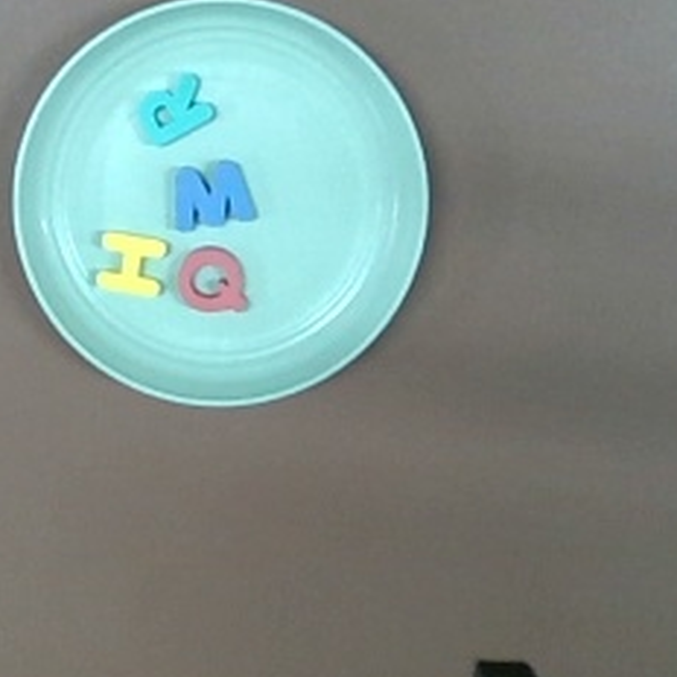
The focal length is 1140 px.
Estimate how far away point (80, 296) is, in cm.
56.9
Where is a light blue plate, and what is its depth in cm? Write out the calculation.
Position in the image: (290, 103)
Endpoints: (16, 201), (427, 201)
Size in pixels = 427 - 16 = 411 px
True size ≈ 19.9 cm
Depth = focal length · true size / size in pixels = 1140 · 19.9 / 411 = 55.2 cm
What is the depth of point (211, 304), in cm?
57.5
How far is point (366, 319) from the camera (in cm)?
56.2
